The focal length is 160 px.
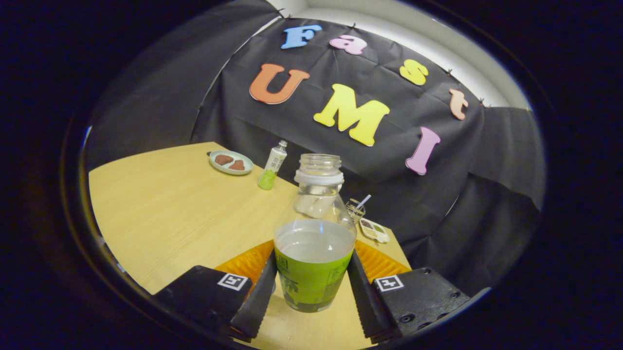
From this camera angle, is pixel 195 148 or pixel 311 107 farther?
pixel 311 107

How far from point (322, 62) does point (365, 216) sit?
3.434 feet

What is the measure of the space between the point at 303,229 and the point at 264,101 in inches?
32.54

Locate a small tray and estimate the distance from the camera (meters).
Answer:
(375,230), 0.634 meters

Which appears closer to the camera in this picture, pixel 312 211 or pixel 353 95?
pixel 312 211

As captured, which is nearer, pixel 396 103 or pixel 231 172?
pixel 231 172

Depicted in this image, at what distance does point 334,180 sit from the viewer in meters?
0.10

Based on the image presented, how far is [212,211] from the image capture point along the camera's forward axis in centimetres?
32.9

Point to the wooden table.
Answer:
[170,214]

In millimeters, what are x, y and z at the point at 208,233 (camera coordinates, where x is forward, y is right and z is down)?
(260, -234, 137)

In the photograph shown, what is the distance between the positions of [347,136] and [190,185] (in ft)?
2.35

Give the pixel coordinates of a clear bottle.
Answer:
(314, 243)

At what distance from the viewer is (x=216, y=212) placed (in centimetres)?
33.5

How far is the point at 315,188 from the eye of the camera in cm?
10.1

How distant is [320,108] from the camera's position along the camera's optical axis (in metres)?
0.71

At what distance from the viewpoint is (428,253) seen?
722 mm

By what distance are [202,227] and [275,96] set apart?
0.75 metres

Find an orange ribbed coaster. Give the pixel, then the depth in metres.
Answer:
(248,262), 0.090 metres

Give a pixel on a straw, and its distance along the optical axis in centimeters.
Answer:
[366, 199], 62.4 centimeters

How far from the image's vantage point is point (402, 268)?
0.255ft

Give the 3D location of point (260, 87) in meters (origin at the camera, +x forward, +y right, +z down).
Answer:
(0.673, -0.300, -0.565)

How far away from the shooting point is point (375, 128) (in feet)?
2.40
